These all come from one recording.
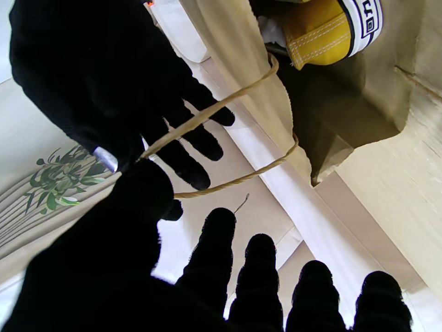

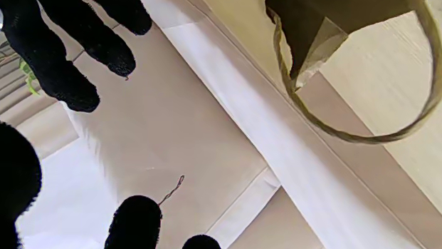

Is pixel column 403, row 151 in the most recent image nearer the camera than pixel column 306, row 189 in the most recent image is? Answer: Yes
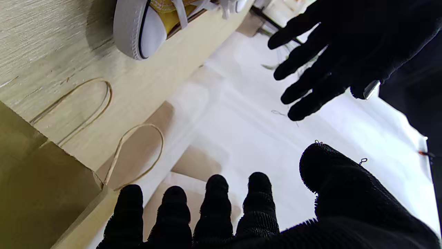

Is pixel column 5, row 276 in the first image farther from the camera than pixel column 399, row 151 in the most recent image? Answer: No
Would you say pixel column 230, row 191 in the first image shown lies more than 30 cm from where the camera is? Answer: Yes
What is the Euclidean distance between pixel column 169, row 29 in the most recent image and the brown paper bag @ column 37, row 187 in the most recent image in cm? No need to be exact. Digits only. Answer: 20
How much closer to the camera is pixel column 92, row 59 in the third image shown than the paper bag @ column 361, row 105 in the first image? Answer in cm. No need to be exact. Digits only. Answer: 4
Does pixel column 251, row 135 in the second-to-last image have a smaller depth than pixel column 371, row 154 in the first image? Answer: No
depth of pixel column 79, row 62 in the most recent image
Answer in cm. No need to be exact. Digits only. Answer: 19
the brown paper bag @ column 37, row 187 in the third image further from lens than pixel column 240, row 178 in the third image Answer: No
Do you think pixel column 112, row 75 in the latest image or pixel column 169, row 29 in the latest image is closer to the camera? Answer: pixel column 169, row 29 in the latest image
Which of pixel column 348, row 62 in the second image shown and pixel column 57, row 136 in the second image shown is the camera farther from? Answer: pixel column 57, row 136 in the second image shown
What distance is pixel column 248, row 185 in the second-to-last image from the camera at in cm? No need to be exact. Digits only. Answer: 59
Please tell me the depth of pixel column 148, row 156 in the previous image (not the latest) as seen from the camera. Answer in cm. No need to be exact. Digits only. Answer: 61
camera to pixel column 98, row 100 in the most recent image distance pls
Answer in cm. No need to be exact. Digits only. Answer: 27
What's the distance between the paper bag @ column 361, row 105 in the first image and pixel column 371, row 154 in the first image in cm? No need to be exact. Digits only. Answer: 7
